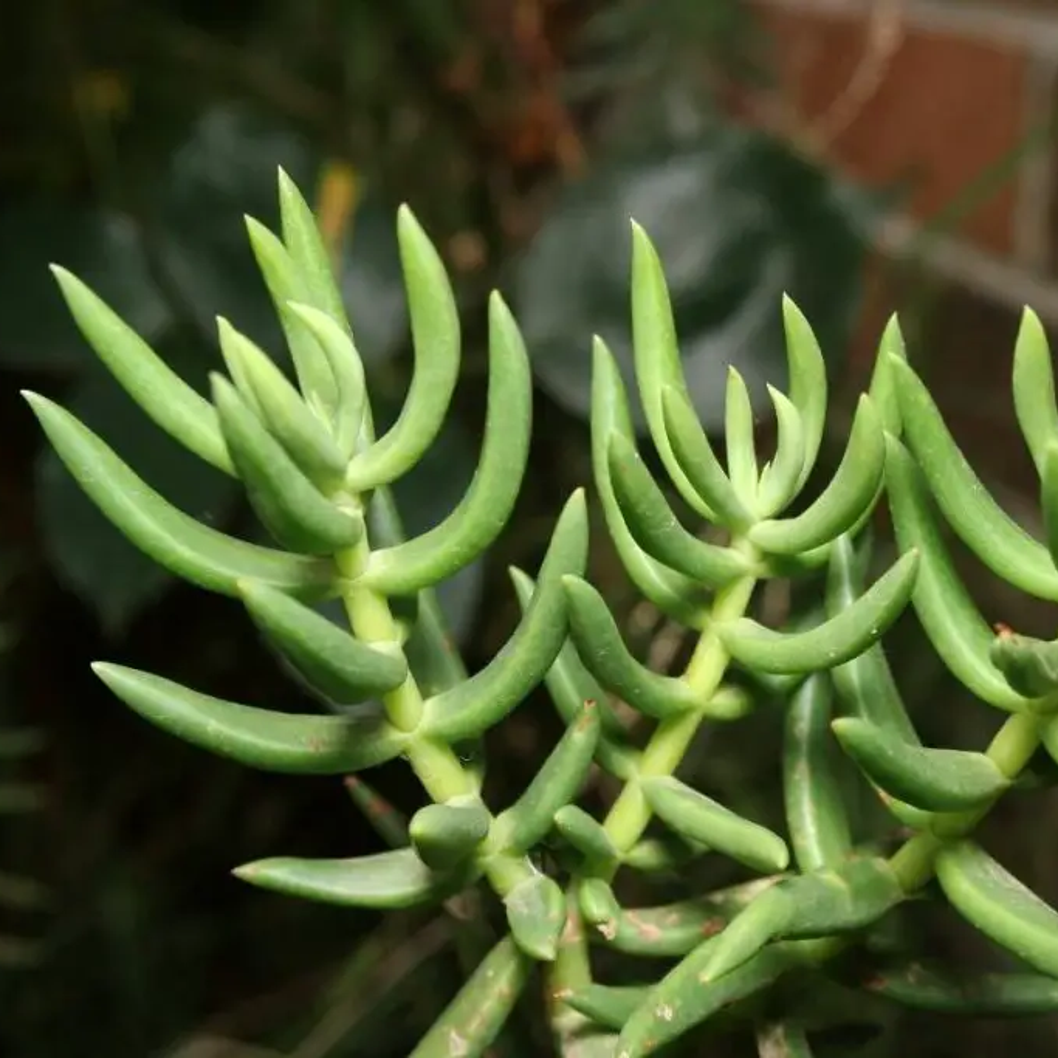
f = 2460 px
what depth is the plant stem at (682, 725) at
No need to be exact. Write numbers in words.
Forty-four centimetres
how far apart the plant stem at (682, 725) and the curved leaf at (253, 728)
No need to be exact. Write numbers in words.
Eight centimetres
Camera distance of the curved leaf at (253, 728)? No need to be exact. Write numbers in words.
Forty-one centimetres
